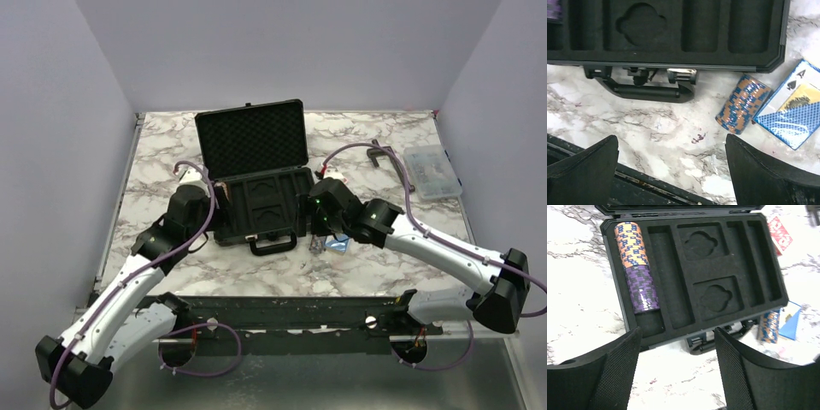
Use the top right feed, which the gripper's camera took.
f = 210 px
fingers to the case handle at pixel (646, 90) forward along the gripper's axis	0.135 m.
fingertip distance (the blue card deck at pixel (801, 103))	0.179 m.
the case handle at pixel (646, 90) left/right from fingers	Left 0.041 m.
